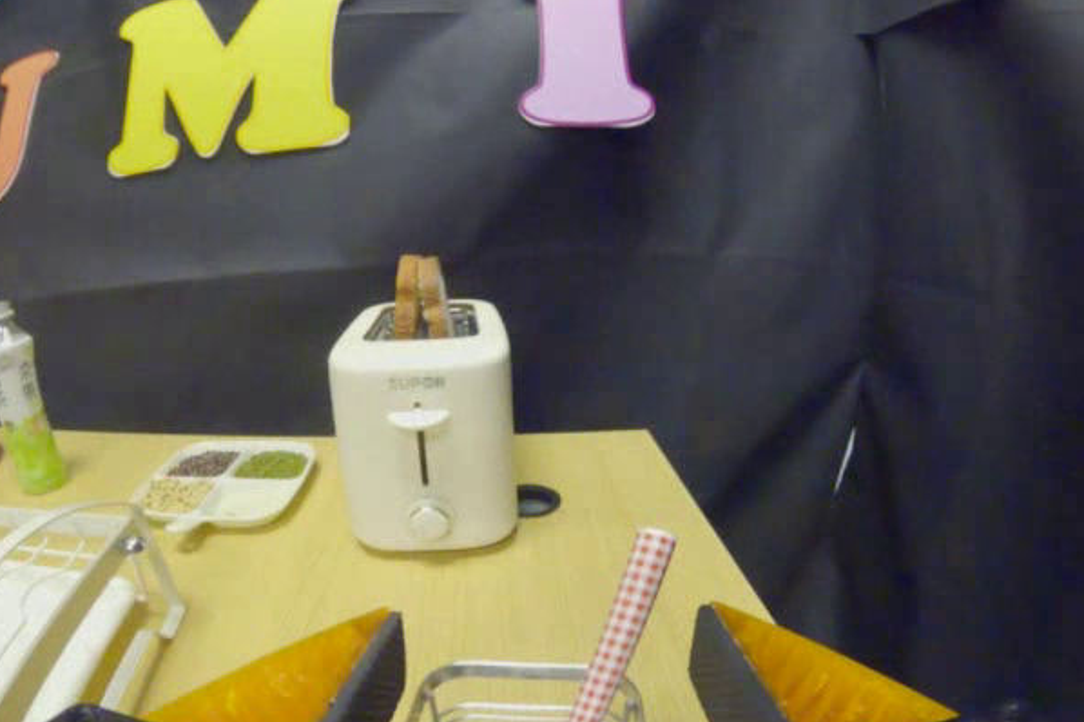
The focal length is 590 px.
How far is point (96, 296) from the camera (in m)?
0.627
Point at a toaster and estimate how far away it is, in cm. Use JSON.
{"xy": [423, 419], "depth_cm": 38.9}
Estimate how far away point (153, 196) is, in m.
0.606
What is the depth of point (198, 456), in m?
0.535
